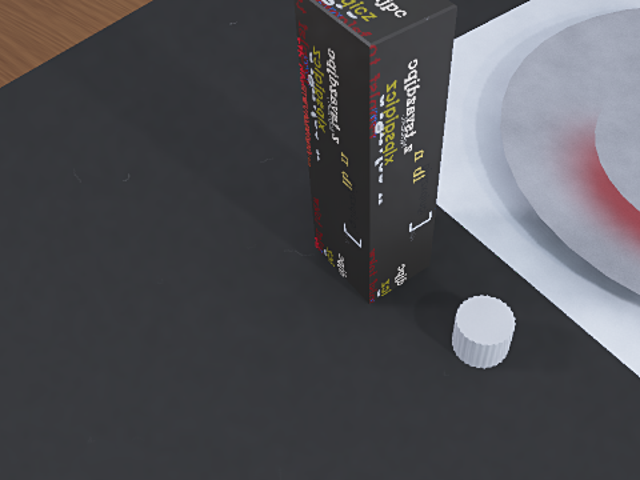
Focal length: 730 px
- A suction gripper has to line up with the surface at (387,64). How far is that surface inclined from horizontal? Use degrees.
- 90°
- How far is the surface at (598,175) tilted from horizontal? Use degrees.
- 17°
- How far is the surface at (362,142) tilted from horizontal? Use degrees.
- 90°
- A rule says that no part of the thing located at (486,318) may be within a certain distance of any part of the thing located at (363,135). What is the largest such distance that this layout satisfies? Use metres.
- 0.035 meters
